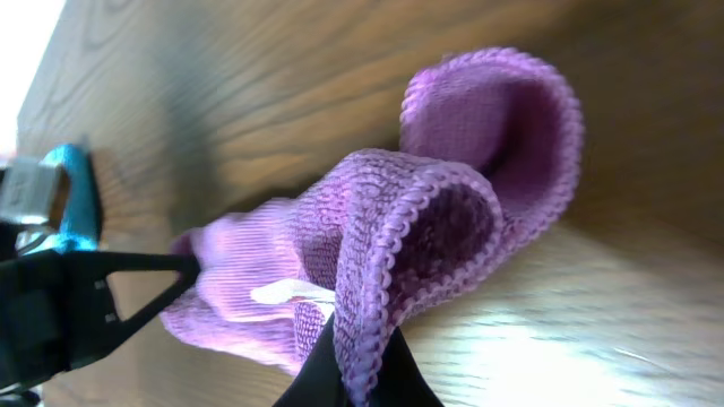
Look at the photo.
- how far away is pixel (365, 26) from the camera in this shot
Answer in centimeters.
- Around 17.1cm.
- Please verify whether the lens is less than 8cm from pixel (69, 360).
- No.
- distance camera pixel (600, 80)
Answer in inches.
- Around 4.5in.
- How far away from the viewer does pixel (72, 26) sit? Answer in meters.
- Around 0.470m.
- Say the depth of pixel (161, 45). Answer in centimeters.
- Around 30.8cm.
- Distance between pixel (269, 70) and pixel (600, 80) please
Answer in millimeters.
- Around 169mm.
